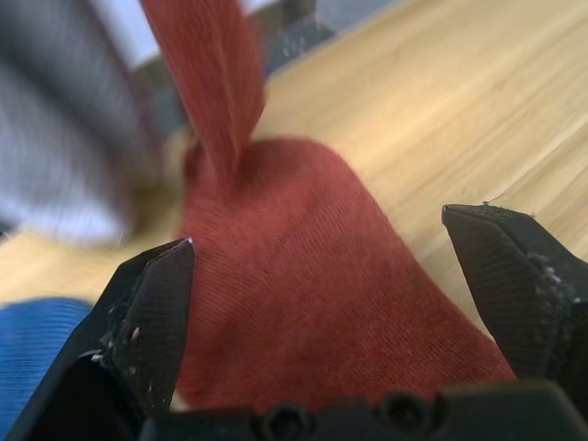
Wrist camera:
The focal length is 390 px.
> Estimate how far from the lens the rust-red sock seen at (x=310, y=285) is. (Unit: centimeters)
Around 14.2 centimeters.
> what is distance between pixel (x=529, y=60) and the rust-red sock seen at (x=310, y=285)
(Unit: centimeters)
Around 18.8 centimeters.
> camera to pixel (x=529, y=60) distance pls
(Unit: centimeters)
Around 21.6 centimeters.
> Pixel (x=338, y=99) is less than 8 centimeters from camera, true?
Nope.
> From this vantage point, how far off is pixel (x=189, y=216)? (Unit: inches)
Around 6.2 inches.
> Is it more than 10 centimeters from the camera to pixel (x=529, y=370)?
Nope.
